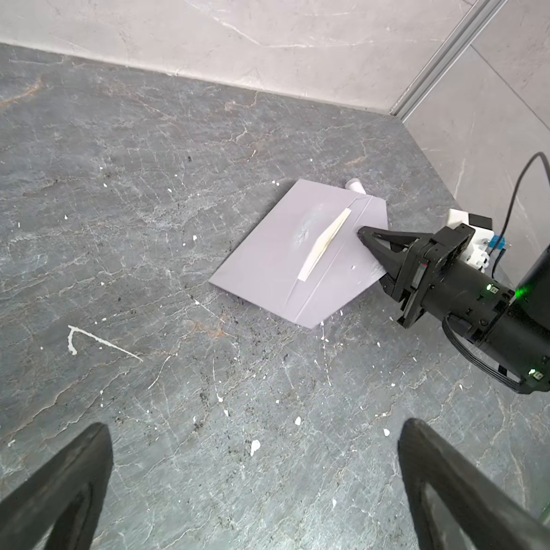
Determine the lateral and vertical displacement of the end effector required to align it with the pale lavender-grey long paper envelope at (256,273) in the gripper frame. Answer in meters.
Move the gripper 0.003 meters right and 0.085 meters down.
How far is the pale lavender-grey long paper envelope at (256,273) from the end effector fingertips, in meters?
Close to 0.273 meters.
